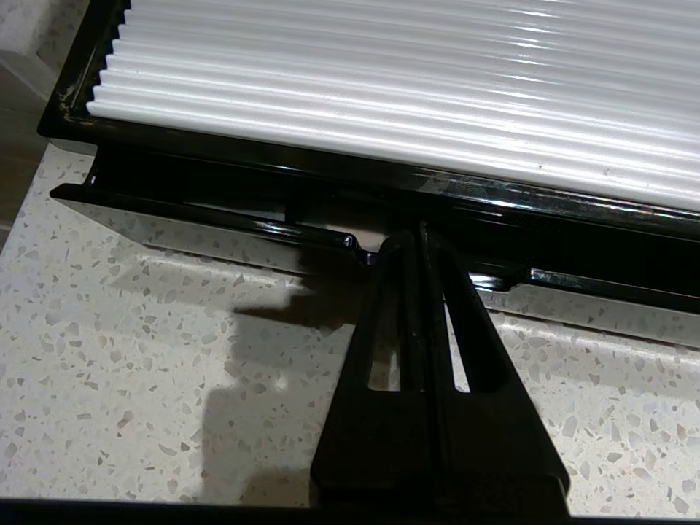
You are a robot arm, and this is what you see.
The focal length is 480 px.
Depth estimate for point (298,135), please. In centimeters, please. About 11.9cm.
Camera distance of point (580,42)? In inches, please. It's 4.7in away.
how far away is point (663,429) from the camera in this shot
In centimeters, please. It's roughly 15.3cm from the lens.
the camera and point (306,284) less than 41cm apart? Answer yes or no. Yes
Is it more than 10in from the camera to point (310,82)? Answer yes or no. No
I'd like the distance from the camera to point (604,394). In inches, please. Approximately 6.2in.
